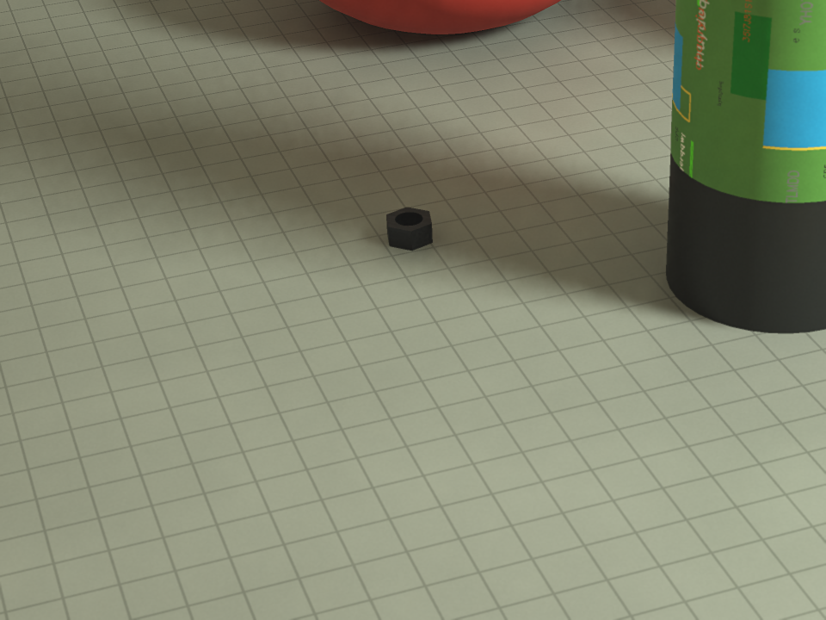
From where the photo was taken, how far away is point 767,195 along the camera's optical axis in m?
0.475

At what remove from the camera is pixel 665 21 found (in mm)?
675

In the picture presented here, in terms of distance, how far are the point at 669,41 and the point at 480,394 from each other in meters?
0.229

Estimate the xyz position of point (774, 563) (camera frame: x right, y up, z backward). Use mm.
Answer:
(81, -57, -416)

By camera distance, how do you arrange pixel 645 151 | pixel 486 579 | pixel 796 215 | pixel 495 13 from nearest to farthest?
1. pixel 486 579
2. pixel 796 215
3. pixel 645 151
4. pixel 495 13

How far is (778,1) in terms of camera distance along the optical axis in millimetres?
447

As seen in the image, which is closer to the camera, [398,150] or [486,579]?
[486,579]

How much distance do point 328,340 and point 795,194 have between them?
130 mm

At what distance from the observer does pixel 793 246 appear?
0.482 meters

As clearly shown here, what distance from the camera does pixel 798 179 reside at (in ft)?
1.545

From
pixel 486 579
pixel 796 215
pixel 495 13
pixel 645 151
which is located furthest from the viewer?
pixel 495 13

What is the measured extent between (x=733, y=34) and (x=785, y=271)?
0.221ft

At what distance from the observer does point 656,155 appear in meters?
0.586

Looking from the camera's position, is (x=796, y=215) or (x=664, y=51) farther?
(x=664, y=51)

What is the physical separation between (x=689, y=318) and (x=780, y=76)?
0.256 feet

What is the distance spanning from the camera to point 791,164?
0.469m

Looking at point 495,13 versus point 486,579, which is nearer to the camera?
point 486,579

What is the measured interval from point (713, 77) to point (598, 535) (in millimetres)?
122

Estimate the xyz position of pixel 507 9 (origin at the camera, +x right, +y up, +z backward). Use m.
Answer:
(0.033, 0.104, -0.641)

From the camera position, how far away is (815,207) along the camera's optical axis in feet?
1.561

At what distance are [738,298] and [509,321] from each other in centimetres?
6.2

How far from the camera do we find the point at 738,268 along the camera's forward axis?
48.9 cm

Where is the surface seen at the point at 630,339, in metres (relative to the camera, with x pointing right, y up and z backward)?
(0.058, -0.008, -0.496)
